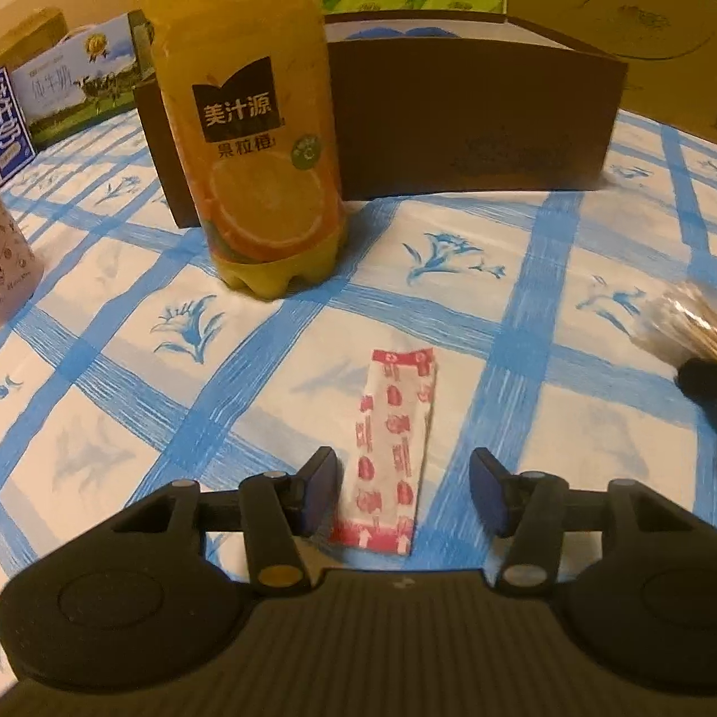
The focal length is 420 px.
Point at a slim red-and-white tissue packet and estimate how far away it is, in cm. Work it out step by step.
Position in the image: (387, 448)
Edge pixels: (355, 442), (426, 453)
Size in the image = sqrt((426 - 355)^2 + (453 - 442)^2) = 72 px
Real size ≈ 3.0 cm
Depth = focal length * real size / size in the image = 420 * 3.0 / 72 = 17.5 cm
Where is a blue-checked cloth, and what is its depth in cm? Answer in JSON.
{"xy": [555, 313], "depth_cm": 21.6}
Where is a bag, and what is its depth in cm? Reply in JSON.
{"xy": [694, 325], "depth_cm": 17.8}
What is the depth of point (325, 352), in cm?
20.1
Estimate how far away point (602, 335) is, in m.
0.21
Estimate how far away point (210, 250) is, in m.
0.22
